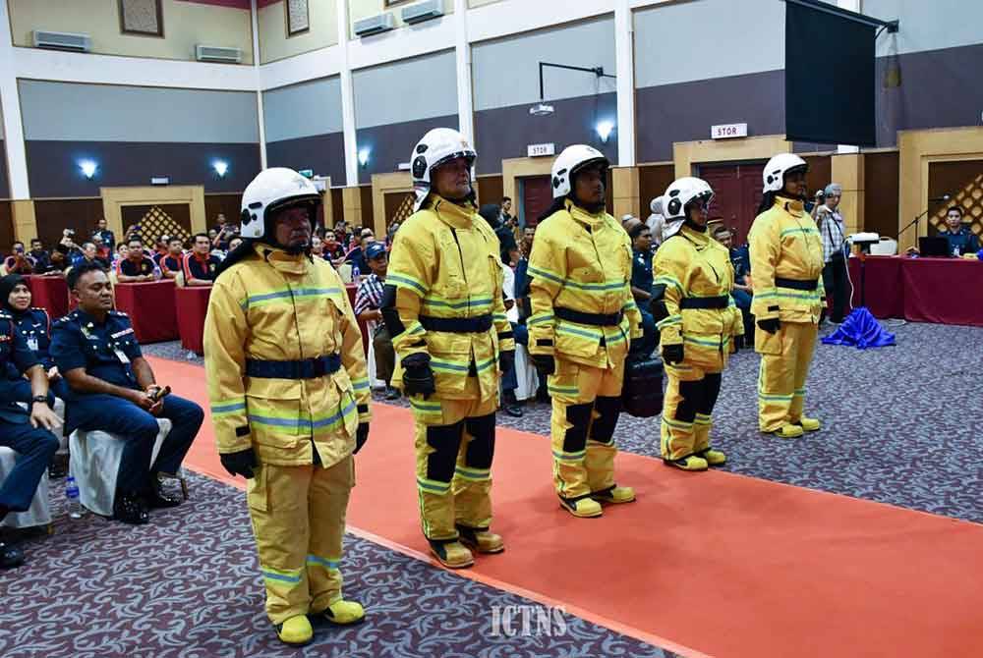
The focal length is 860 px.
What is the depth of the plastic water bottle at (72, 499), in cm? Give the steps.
Endpoints: (69, 474), (77, 519)
Physical size ≈ 26.5 cm
Apparent size = √((77 − 69)² + (519 − 474)²) = 46 px
Depth = focal length × physical size ÷ apparent size = 860 × 26.5 ÷ 46 = 495.4 cm
